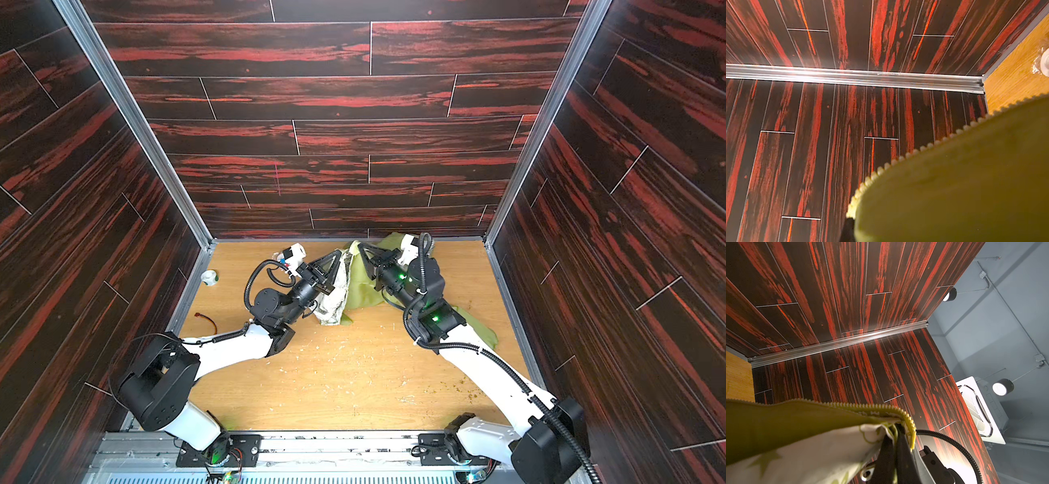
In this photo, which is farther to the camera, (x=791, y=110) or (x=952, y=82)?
(x=952, y=82)

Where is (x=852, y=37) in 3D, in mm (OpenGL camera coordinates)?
(-97, 217, -650)

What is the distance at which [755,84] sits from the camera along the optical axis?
0.813 meters

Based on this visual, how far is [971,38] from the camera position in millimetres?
678

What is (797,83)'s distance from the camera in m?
0.834

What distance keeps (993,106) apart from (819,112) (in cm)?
53.9

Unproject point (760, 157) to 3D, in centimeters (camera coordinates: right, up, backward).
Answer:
(-39.7, -10.6, -74.4)

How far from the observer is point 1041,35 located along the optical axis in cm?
57.1

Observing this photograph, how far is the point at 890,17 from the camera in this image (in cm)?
58.3

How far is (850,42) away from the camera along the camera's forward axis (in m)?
0.674

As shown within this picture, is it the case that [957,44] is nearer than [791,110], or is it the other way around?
[957,44]

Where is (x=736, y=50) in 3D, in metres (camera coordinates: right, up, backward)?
(-0.475, 0.207, -0.707)

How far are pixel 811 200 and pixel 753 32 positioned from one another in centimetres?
47.9

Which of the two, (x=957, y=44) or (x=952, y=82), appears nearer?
(x=957, y=44)

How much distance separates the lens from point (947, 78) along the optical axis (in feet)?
2.870

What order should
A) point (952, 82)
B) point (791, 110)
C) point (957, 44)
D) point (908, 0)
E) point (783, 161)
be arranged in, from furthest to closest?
point (952, 82) > point (791, 110) > point (783, 161) > point (957, 44) > point (908, 0)

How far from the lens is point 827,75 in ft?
2.725

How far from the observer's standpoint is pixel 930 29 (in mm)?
633

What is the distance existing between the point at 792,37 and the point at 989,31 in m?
0.524

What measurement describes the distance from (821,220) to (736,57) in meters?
0.551

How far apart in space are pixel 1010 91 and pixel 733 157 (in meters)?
0.818

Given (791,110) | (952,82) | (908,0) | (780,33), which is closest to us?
(908,0)

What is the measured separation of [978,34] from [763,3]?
0.544 m
